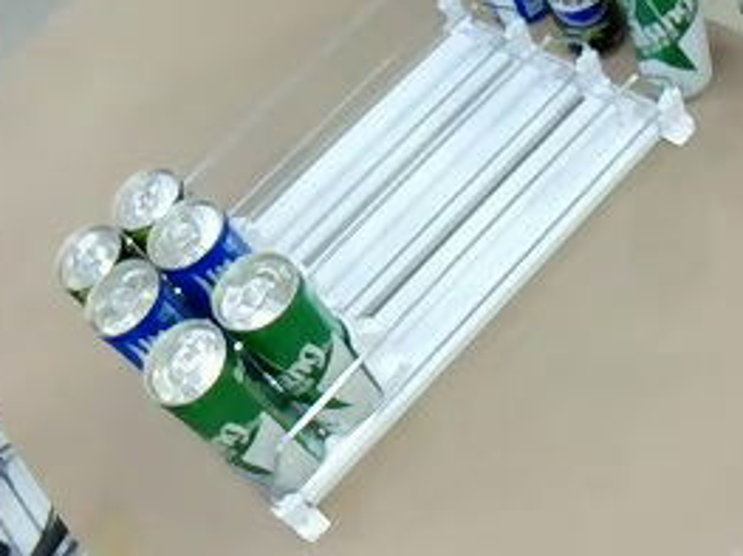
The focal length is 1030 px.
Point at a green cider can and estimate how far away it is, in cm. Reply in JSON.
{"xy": [264, 297], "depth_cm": 54.3}
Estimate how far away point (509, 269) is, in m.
0.670
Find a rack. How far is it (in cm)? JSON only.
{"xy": [433, 156], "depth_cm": 75.1}
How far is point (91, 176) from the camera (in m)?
0.881
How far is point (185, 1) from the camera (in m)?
0.990
